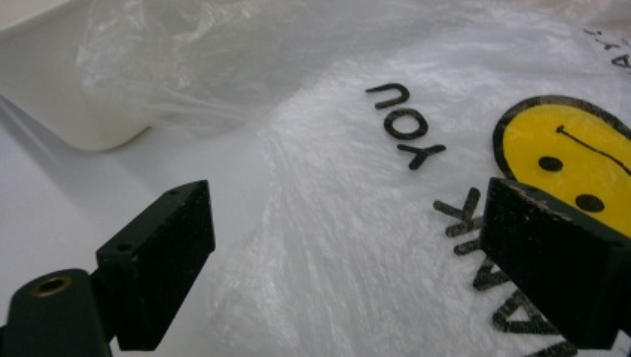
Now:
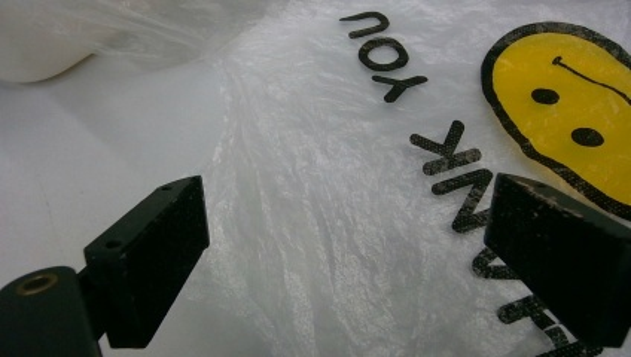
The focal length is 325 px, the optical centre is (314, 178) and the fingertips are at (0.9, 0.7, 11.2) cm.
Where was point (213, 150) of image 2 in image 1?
[262, 213]
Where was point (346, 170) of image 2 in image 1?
[378, 233]
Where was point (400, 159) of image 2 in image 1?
[425, 223]
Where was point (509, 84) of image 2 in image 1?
[518, 151]
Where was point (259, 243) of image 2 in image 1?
[308, 299]
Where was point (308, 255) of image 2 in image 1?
[350, 310]
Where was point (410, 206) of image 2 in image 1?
[435, 265]
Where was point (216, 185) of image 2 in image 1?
[267, 245]
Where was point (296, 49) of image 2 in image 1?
[330, 119]
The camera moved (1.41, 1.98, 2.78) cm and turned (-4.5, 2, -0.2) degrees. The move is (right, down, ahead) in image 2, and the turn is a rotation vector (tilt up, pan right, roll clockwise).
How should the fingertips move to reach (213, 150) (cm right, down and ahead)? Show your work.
In image 1: (262, 213)
Lens distortion: small
Corrected for the turn = (262, 213) rotated by (4.5, -2, 0.2) degrees = (251, 187)
Parallax in x = 251 − 213 = 38 px
Pixels from centre = 251 − 314 = -63 px
Depth = (focal length × move right − pixels from centre × move ahead) ÷ parallax = (325 × 1.41 − (-63) × 2.78) ÷ 38 = (458.25 − (-175.14)) ÷ 38 = 633.39 ÷ 38 = 16.7 cm
Right of the camera = (x − centre x) × depth ÷ focal length = (213 − 314) × 16.7 ÷ 325 = -5.2 cm
Down from the camera = (y − centre y) × depth ÷ focal length = (150 − 178) × 16.7 ÷ 325 = -1.4 cm
Offset = (right, down, depth) − fingertips = (-5.2, -1.4, 16.7) − (0.9, 0.7, 11.2) = (-6.1, -2.1, 5.5) cm
Between the fingers? no
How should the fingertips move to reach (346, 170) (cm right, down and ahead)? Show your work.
In image 1: (378, 233)
Lens distortion: small
Corrected for the turn = (378, 233) rotated by (4.5, -2, 0.2) degrees = (366, 207)
Parallax in y = 207 − 170 = 37 px
Pixels from centre = 207 − 178 = 29 px
Depth = (focal length × move down − pixels from centre × move ahead) ÷ parallax = (325 × 1.98 − 29 × 2.78) ÷ 37 = (643.5 − 80.62) ÷ 37 = 562.88 ÷ 37 = 15.2 cm
Right of the camera = (x − centre x) × depth ÷ focal length = (346 − 314) × 15.2 ÷ 325 = 1.5 cm
Down from the camera = (y − centre y) × depth ÷ focal length = (170 − 178) × 15.2 ÷ 325 = -0.4 cm
Offset = (right, down, depth) − fingertips = (1.5, -0.4, 15.2) − (0.9, 0.7, 11.2) = (0.6, -1.1, 4.0) cm
Between the fingers? no
